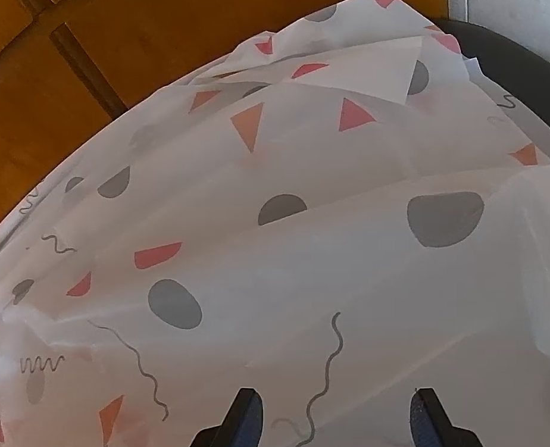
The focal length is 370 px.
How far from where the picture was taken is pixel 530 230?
0.383 feet

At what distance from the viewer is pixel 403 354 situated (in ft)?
0.494

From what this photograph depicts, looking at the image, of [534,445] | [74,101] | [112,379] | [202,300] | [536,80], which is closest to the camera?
[534,445]

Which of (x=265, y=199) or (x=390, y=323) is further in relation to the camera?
(x=265, y=199)

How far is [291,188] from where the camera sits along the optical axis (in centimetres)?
23.4

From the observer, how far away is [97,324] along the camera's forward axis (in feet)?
0.688

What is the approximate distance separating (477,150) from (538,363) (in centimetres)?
13.9

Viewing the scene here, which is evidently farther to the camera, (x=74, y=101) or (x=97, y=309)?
(x=74, y=101)

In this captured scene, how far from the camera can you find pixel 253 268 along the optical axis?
6.49 inches

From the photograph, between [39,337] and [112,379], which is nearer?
[112,379]

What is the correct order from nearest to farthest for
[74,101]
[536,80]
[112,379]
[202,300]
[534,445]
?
[534,445], [202,300], [112,379], [536,80], [74,101]

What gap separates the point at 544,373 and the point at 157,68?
384 millimetres

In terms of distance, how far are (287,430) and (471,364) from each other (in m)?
0.092

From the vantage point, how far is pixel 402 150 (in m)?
0.222

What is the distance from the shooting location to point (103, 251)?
25.7cm

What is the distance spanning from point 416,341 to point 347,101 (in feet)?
0.545

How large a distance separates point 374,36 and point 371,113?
7.2 centimetres

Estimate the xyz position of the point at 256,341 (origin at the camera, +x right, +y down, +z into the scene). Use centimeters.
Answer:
(-1.0, 5.8, 17.5)

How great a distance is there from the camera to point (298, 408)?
15.5cm

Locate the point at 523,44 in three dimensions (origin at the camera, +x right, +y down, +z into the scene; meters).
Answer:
(0.243, -0.208, 0.289)

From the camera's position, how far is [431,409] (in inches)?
3.26

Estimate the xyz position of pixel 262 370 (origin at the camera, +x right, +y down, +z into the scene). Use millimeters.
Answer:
(-7, 72, 171)

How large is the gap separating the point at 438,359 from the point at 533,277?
0.190 feet
